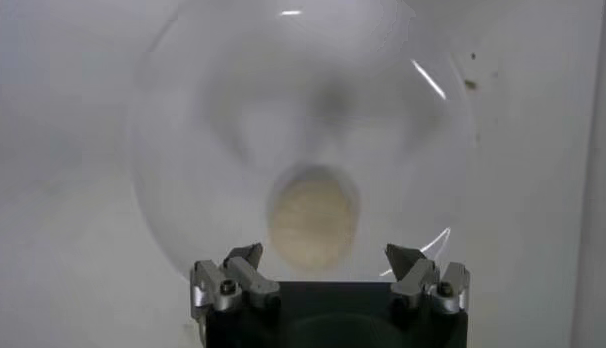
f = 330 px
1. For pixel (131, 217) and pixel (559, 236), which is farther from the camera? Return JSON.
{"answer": "pixel (559, 236)"}
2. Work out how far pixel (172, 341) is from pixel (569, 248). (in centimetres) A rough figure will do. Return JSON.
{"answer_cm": 42}
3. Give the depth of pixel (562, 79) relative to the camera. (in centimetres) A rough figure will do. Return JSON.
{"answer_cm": 34}
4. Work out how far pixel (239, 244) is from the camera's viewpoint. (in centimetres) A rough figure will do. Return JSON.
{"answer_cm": 30}
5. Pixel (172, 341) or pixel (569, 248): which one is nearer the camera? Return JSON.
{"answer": "pixel (172, 341)"}
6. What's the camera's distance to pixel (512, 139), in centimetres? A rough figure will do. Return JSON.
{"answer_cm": 33}
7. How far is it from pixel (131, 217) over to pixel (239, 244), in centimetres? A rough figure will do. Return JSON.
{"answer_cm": 10}
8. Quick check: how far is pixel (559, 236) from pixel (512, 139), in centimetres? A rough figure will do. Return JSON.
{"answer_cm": 12}
